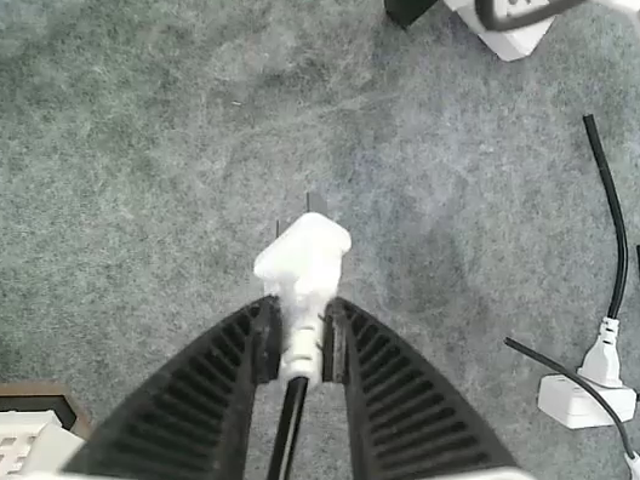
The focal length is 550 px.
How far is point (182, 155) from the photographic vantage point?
0.837ft

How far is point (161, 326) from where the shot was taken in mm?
263

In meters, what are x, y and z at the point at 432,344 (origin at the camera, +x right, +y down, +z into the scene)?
(0.062, 0.058, 0.300)

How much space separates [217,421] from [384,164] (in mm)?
204

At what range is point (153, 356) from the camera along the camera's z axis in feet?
0.867

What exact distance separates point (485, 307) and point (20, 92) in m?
0.251

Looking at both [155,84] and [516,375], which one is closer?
[155,84]

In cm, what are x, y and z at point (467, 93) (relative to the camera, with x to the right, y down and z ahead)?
(7.8, -7.7, 28.5)

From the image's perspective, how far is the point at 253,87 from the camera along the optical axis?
258mm

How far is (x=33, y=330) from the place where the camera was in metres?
0.250

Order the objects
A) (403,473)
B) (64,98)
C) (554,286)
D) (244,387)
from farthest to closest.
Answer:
(554,286) > (64,98) > (244,387) > (403,473)

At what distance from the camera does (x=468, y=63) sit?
283 millimetres

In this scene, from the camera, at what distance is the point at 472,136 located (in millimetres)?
289

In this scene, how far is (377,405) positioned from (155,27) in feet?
0.686

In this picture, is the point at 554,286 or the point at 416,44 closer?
the point at 416,44

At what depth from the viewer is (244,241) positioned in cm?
26.7

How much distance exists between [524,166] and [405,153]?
72mm
